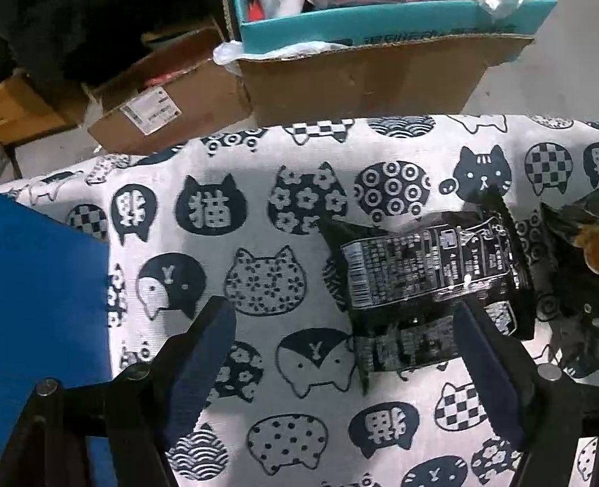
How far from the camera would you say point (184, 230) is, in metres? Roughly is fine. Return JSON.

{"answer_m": 0.18}

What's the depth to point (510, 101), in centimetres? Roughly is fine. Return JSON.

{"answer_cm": 60}

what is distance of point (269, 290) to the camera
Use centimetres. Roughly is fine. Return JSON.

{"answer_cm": 18}

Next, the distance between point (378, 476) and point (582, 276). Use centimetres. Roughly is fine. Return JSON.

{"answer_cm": 15}

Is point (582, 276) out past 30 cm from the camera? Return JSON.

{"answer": false}

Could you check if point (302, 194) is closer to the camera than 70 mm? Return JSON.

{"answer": false}

